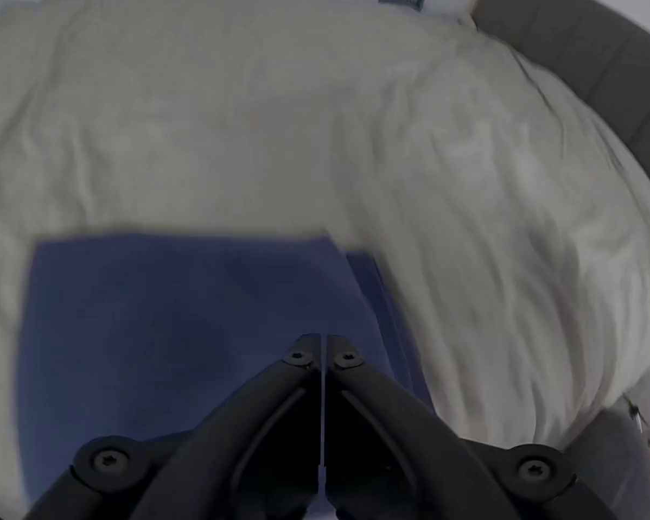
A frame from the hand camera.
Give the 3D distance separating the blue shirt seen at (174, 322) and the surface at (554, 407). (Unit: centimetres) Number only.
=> 28.2
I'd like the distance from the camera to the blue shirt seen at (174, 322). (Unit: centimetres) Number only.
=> 16.6
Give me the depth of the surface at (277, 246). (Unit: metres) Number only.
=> 0.207
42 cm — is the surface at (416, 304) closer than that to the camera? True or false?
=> True
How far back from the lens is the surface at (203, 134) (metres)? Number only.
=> 0.253
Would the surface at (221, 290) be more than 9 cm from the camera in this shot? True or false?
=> True
